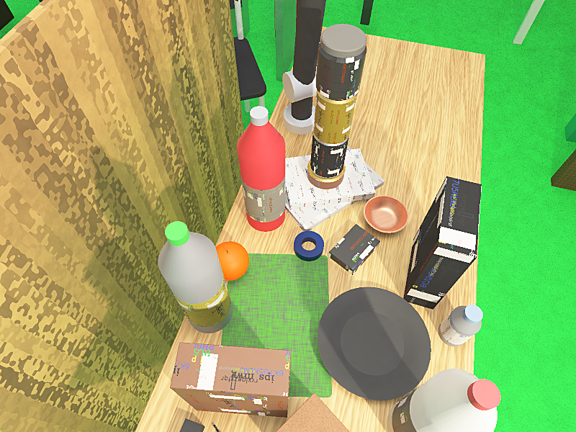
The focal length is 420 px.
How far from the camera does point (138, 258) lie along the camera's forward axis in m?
1.179

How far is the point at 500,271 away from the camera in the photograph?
184.0 cm

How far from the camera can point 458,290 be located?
0.851 m

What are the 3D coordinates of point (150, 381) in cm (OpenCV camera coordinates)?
(-49.3, 59.0, 148.4)

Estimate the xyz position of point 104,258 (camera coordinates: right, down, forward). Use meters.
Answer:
(-0.445, 0.104, 1.009)

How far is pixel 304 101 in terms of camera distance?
101.1 cm

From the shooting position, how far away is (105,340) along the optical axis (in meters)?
1.106

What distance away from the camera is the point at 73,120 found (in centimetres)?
79.2

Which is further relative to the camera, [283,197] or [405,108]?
[405,108]

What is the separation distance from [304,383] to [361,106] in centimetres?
73.9

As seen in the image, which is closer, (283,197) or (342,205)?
(283,197)

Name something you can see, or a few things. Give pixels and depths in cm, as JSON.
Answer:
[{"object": "box", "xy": [232, 379], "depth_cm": 56.1}, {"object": "bottle", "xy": [448, 405], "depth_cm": 49.0}, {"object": "jar", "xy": [340, 61], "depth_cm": 65.9}]

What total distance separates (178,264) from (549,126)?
244.5cm

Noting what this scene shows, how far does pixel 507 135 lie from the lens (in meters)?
2.290

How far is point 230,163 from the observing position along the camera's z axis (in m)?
1.791

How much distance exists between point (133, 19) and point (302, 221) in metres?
0.570

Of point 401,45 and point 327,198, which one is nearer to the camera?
point 327,198

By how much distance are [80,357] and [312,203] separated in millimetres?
674
